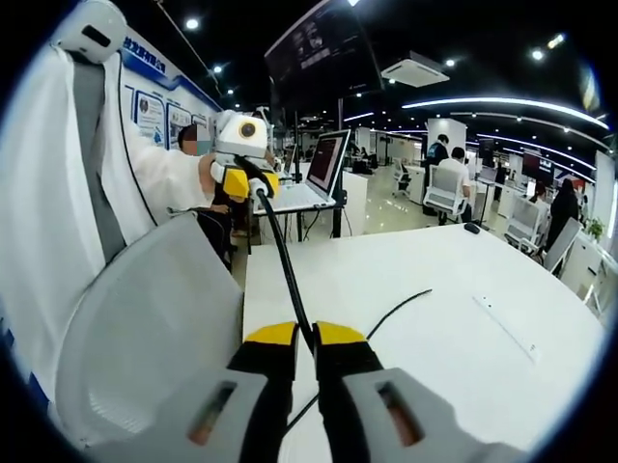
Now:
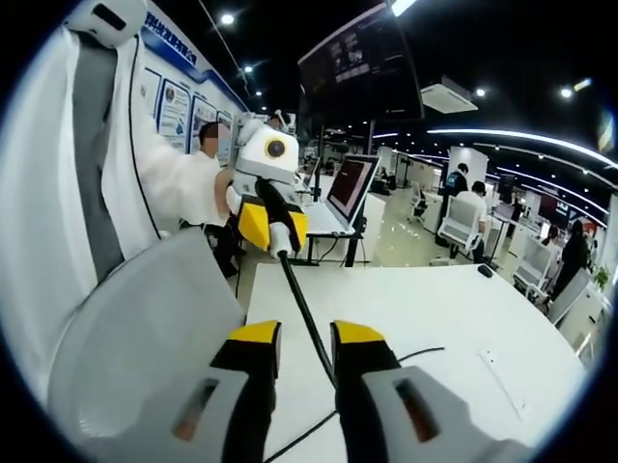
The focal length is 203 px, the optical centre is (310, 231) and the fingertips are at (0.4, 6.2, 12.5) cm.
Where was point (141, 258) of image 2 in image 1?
[141, 242]
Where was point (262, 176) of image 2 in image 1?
[238, 154]
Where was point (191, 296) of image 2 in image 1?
[190, 276]
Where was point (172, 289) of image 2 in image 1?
[172, 269]
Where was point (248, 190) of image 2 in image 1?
[229, 162]
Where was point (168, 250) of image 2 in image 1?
[165, 234]
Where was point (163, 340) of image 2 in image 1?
[168, 322]
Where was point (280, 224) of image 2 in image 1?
[256, 179]
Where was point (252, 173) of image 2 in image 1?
[230, 152]
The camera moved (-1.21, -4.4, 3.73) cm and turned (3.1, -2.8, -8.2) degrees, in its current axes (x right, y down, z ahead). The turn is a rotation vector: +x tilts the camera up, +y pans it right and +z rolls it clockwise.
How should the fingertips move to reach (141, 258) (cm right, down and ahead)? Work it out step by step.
Match in image 1: (141, 242)
Lens distortion: too large to triangulate
Estimated depth ≈ 21.0 cm
Right of the camera ≈ -23.6 cm
Down from the camera ≈ 3.7 cm
From the fingertips = (right, down, depth) − fingertips = (-23.6, 3.7, 21.0) − (0.4, 6.2, 12.5) = (-24.0, -2.5, 8.5) cm
Would the fingertips close on that exact spot? no
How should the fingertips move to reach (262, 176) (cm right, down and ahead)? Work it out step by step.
Match in image 1: (238, 154)
Lens distortion: too large to triangulate
Estimated depth ≈ 24.6 cm
Right of the camera ≈ -6.1 cm
Down from the camera ≈ -7.0 cm
From the fingertips = (right, down, depth) − fingertips = (-6.1, -7.0, 24.6) − (0.4, 6.2, 12.5) = (-6.5, -13.2, 12.1) cm
Would the fingertips close on that exact spot? no
